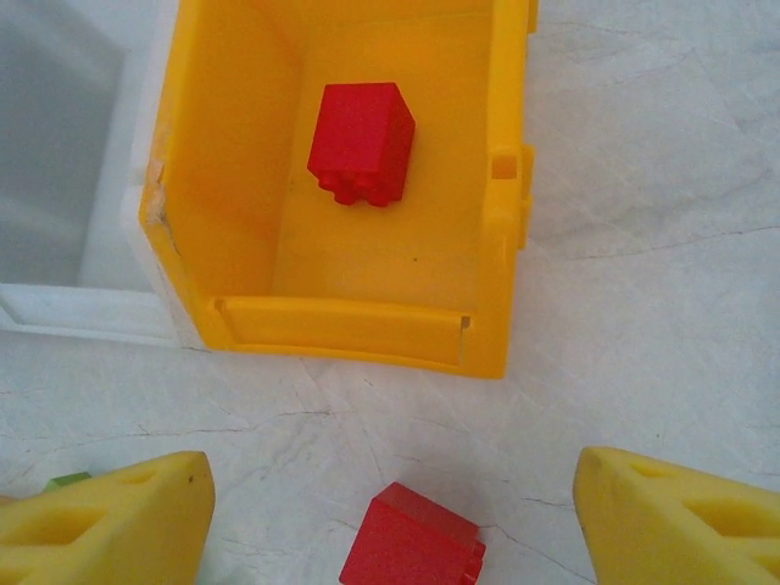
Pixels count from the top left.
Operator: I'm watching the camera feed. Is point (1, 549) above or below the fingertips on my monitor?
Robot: Below.
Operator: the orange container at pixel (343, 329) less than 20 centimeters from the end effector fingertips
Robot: Yes.
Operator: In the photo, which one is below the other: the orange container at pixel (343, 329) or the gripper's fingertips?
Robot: The gripper's fingertips.
